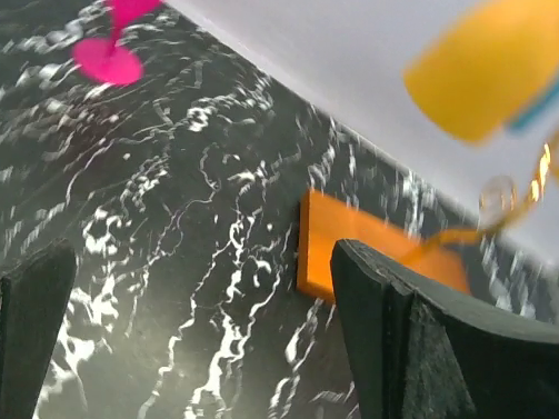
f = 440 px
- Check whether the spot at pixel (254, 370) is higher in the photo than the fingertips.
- no
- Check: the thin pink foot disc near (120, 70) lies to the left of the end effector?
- yes
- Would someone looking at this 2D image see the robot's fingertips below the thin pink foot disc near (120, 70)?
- yes
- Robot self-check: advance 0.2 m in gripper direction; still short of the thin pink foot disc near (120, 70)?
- yes
